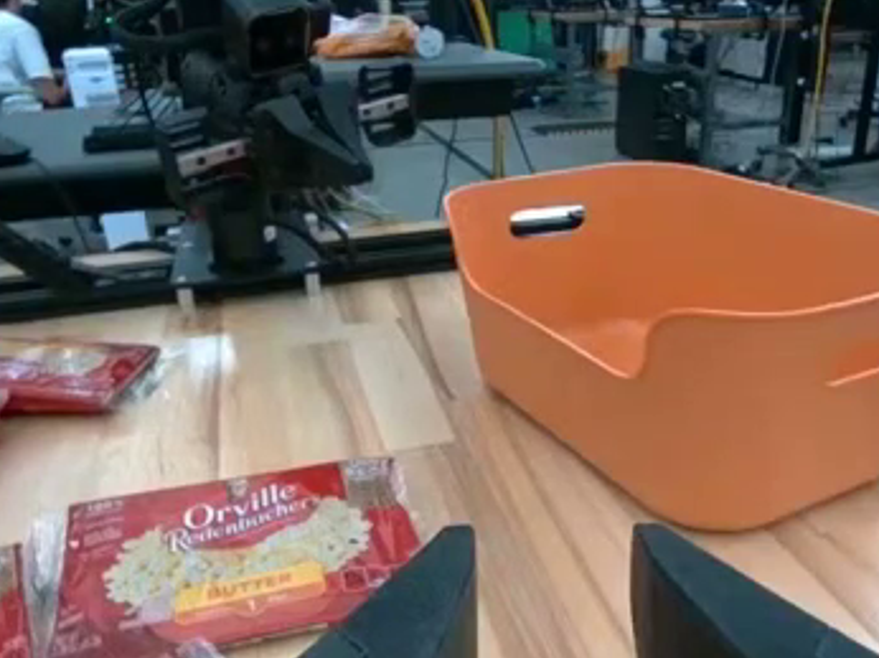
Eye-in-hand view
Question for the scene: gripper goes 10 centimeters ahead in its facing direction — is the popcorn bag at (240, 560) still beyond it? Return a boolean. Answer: True
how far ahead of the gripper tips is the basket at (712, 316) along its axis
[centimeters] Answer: 22.0 centimeters
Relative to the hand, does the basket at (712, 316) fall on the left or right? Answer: Right
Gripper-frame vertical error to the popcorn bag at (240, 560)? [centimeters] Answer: Down 13.4 centimeters
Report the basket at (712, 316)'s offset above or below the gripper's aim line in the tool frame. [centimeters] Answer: Down 2.2 centimeters
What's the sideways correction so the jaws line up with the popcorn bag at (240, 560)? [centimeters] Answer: Left 12.0 centimeters
